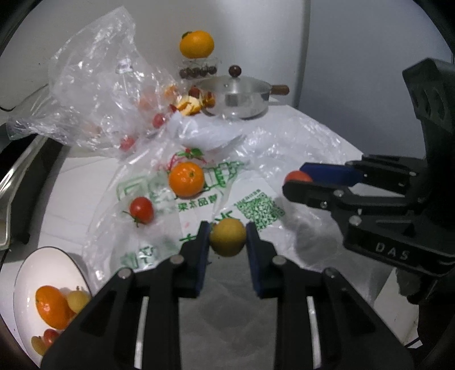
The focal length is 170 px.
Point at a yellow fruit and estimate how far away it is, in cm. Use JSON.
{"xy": [227, 237], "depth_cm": 10.4}
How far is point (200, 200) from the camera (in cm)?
20.2
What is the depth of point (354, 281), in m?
0.124
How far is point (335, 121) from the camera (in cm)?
45.5
